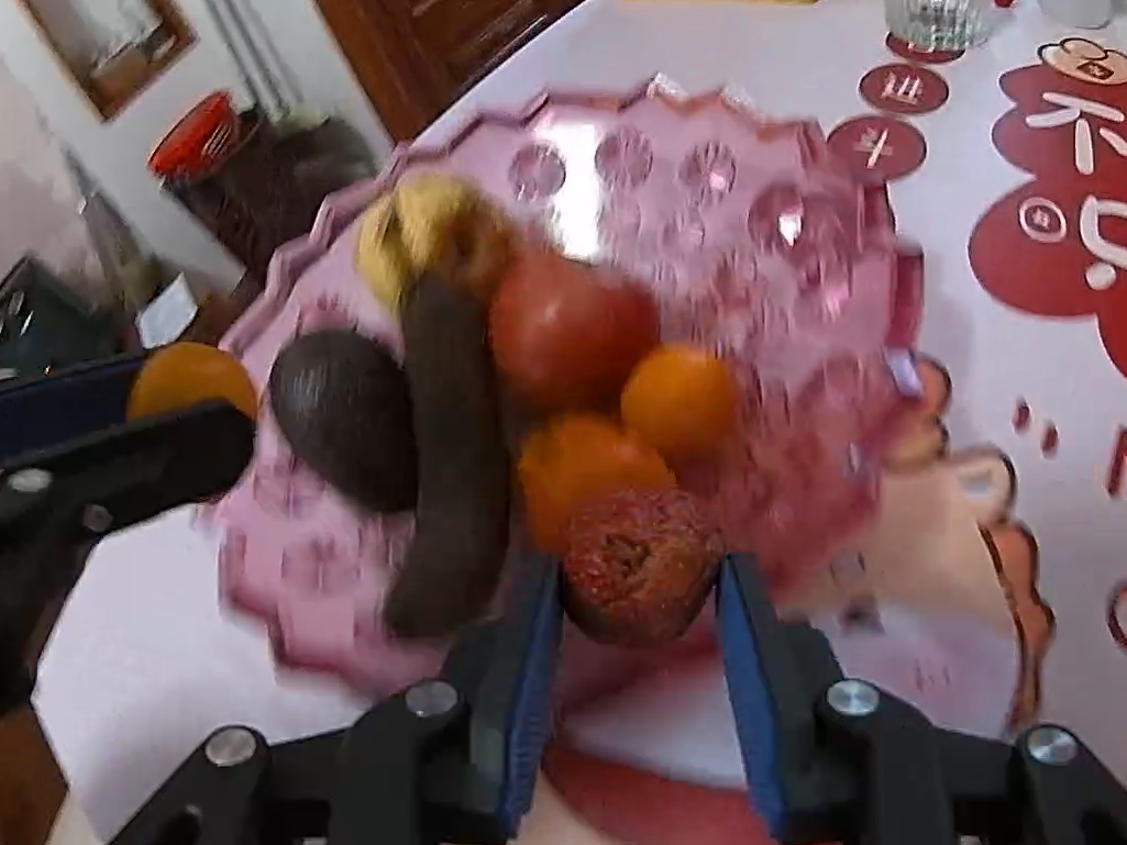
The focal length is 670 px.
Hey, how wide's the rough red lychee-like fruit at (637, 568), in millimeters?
28 mm
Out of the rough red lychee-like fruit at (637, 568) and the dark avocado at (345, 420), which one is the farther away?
the dark avocado
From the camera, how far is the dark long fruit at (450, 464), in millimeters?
220 mm
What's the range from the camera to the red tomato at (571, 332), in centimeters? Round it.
23 cm
